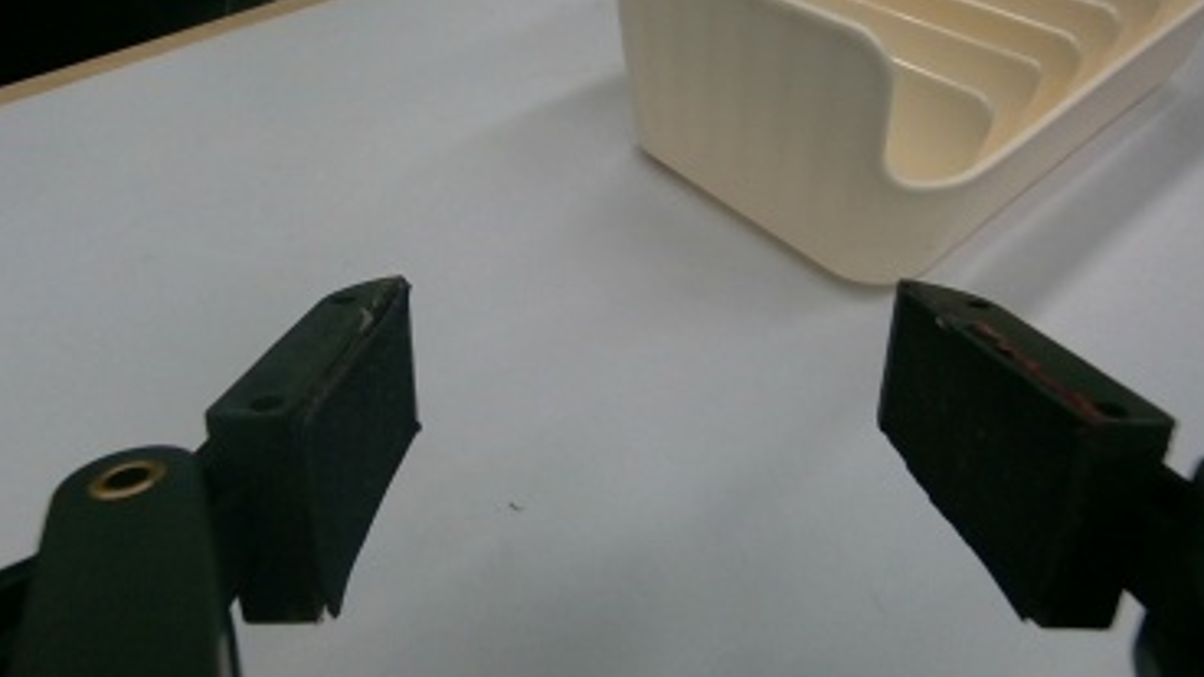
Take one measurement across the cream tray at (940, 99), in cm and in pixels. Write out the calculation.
True span ~ 20.3 cm
Edge pixels: (633, 86), (1153, 86)
Span in pixels = 1153 - 633 = 520 px
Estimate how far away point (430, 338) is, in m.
0.233
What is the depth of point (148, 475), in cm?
6.5
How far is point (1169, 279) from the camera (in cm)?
23.1
